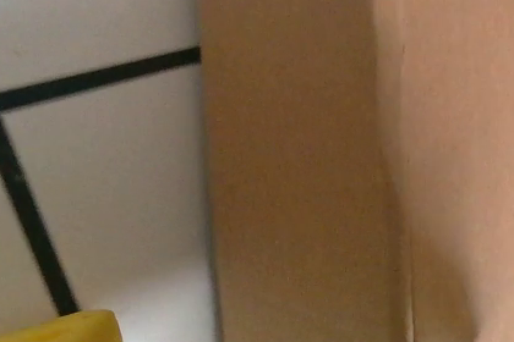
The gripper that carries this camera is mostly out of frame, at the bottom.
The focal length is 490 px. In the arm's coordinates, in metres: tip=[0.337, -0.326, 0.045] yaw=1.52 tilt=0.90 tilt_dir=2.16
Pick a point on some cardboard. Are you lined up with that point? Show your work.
Cardboard: pixel (416, 105)
Going straight down, the gripper lands at: (319, 333)
Offset right in the image ≈ 0.000 m
Offset up in the image ≈ 0.043 m
Image right, in the arm's axes = (cos(yaw), sin(yaw)) = (cos(1.52), sin(1.52)) = (0.051, 0.999)
Image up, in the arm's axes = (-sin(yaw), cos(yaw)) = (-0.999, 0.051)
Move = offset right × image right + offset up × image up = 0.000 × (0.051, 0.999) + 0.043 × (-0.999, 0.051) = (-0.043, 0.002) m
New position = tip + move = (0.337, -0.326) + (-0.043, 0.002) = (0.294, -0.324) m
Length of the move = √((-0.043)² + 0.002²) = 0.043 m
Lined up (within 0.02 m)? 0.043 ≥ 0.02, so no
